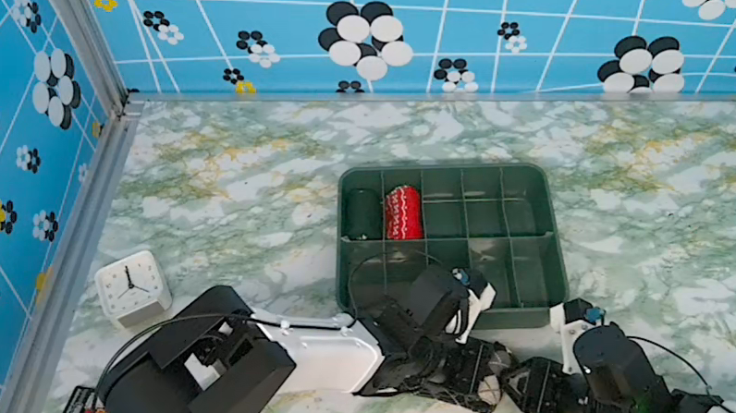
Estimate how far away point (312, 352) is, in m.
0.562
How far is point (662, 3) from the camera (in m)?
1.110
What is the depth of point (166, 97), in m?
1.261
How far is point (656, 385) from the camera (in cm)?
69.1
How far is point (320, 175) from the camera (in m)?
1.119
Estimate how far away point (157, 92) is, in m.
1.265
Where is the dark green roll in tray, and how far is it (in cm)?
(362, 210), 100.7 cm
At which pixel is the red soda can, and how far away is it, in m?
(404, 206), 1.006 m
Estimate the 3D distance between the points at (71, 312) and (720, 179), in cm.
102.1
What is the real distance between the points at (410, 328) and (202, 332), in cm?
27.8
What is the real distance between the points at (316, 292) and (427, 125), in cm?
36.8
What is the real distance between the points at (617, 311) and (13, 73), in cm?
94.7
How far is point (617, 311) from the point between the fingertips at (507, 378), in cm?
20.4
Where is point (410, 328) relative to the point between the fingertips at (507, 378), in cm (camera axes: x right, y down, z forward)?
-12.7, -10.0, -14.3
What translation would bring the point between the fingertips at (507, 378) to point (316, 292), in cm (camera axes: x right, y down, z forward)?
-25.8, -9.0, 10.5
